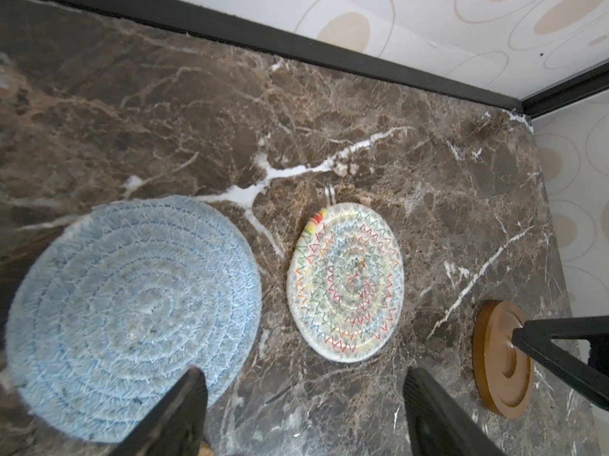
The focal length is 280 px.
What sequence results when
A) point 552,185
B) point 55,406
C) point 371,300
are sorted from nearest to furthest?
1. point 55,406
2. point 371,300
3. point 552,185

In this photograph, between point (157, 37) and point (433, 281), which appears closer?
point (157, 37)

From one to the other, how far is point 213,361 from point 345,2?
26.1cm

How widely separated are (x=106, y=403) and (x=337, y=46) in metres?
0.293

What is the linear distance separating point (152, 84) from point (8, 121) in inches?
2.48

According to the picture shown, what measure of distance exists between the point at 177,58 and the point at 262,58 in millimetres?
57

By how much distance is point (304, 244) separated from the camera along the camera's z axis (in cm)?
18.2

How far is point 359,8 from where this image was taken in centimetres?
23.2

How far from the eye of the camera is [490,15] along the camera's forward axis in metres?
0.272

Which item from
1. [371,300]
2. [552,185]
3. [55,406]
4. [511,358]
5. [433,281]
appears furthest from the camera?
[552,185]

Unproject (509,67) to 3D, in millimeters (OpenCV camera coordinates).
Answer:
(275, -202, 370)

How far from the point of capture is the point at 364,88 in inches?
9.57

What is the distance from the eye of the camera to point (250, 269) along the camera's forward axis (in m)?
0.161

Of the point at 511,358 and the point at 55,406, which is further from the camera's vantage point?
the point at 511,358

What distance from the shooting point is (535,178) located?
0.418 metres

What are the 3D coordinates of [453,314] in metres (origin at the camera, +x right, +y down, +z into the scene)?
(0.145, 0.079, 0.269)

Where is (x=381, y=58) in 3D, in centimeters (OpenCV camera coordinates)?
(8.1, -16.8, 29.1)

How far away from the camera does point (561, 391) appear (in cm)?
37.0

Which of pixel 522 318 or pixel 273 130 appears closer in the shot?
pixel 273 130

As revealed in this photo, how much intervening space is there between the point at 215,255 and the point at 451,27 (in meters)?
0.308

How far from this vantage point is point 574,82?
426 mm

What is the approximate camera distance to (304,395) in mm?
176

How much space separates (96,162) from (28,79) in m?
0.042
